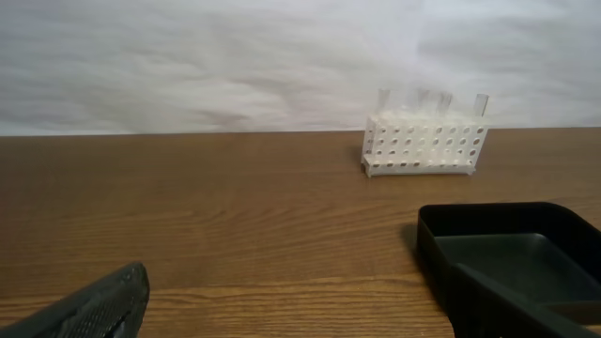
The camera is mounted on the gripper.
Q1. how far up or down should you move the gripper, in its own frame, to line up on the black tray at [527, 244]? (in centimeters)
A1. The up/down move of the end effector in its own frame that lines it up with the black tray at [527, 244] is 16.2 centimeters down.

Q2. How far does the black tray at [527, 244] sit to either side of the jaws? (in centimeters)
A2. Roughly 26.8 centimeters right for the black tray at [527, 244].

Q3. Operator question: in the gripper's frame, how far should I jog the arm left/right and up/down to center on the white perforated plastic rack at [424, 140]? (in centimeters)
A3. Aligning the claw with the white perforated plastic rack at [424, 140] in the gripper's frame takes 18.9 centimeters right and 9.2 centimeters down.

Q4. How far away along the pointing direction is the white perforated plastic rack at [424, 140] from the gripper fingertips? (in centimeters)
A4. The white perforated plastic rack at [424, 140]: 37.3 centimeters.

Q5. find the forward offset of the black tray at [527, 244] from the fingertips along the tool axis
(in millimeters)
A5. Something like 216 millimeters.

